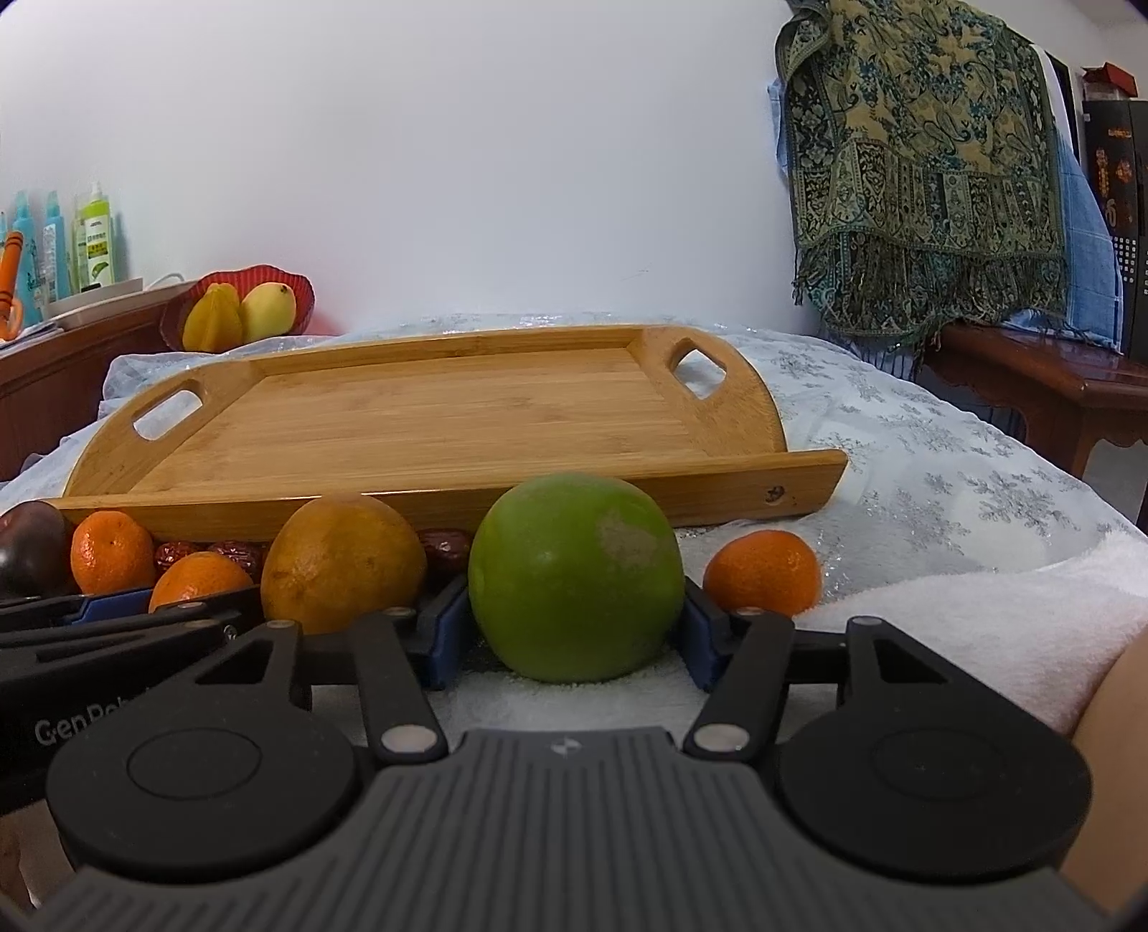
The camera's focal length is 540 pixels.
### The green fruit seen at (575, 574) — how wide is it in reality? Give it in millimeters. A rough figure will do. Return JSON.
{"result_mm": 47}

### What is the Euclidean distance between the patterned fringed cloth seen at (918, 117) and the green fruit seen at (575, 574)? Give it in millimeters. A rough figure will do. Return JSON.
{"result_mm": 860}

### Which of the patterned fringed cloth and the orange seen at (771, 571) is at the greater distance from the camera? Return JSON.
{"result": "patterned fringed cloth"}

